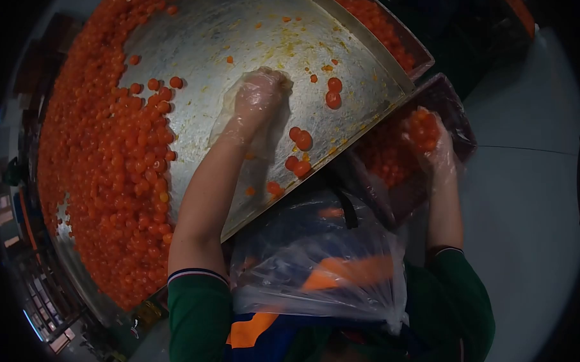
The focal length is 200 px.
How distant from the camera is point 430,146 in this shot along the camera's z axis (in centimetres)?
31.6

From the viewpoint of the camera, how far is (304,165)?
1.176ft

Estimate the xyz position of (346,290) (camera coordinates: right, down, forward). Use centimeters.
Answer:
(5.4, 10.6, 16.3)

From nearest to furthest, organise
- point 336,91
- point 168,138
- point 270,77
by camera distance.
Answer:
point 270,77
point 336,91
point 168,138

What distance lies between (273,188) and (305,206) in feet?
0.279

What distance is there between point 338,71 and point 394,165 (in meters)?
0.454

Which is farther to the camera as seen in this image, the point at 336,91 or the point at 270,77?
the point at 336,91

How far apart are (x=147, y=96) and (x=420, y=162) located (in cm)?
66.1

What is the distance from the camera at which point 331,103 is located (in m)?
0.343

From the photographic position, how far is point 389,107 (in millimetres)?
344

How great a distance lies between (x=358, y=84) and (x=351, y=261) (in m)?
0.325

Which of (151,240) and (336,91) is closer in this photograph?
(336,91)

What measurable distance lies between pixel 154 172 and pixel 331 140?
389 millimetres

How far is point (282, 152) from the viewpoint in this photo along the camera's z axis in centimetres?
37.2

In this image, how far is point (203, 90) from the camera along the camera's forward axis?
0.362m

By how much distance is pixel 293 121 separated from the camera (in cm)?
36.4

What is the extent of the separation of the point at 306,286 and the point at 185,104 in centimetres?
42.0

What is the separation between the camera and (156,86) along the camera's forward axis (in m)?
0.356

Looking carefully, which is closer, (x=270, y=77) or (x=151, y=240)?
(x=270, y=77)

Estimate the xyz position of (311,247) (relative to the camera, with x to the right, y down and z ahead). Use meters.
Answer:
(0.026, 0.083, 0.235)

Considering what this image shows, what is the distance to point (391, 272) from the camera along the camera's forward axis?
168 mm

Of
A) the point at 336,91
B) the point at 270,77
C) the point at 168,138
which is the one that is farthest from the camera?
the point at 168,138

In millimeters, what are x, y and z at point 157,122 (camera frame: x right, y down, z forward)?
(-305, -133, 360)
